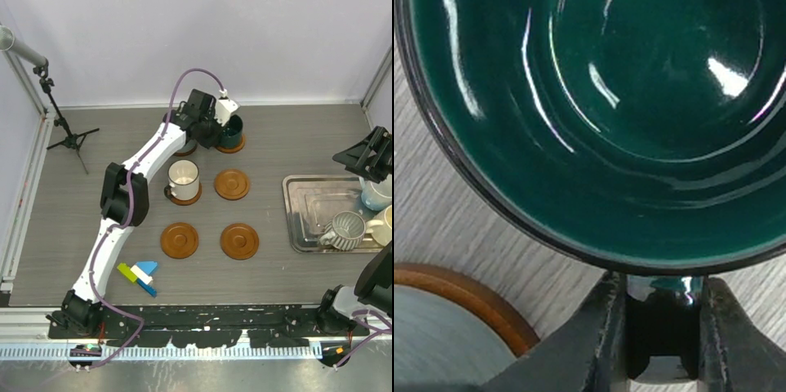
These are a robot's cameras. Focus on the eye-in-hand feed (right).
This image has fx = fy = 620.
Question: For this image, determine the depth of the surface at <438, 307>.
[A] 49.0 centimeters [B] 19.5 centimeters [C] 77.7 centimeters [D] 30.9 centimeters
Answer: [B] 19.5 centimeters

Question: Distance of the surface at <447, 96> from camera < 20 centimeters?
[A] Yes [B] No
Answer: [A] Yes

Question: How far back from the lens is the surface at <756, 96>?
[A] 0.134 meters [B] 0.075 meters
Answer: [A] 0.134 meters

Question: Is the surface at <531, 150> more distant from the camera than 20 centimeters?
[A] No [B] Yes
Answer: [A] No

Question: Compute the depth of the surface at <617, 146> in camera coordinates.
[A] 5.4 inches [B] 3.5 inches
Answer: [A] 5.4 inches

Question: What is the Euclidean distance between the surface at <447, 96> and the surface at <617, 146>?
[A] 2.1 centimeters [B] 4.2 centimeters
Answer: [B] 4.2 centimeters

